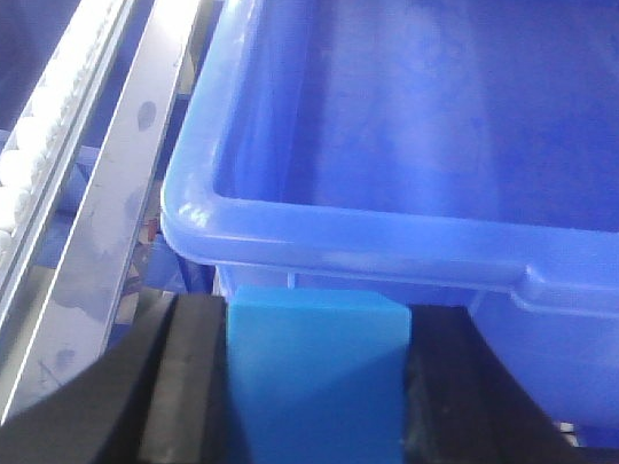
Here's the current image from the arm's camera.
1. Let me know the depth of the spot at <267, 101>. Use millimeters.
285
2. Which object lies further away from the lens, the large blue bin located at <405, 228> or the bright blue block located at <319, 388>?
large blue bin
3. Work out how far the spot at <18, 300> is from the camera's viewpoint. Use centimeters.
37.1
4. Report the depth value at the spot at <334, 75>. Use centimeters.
48.3
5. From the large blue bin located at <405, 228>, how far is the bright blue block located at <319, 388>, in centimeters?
9.0
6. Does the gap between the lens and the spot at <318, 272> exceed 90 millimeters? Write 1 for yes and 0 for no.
1
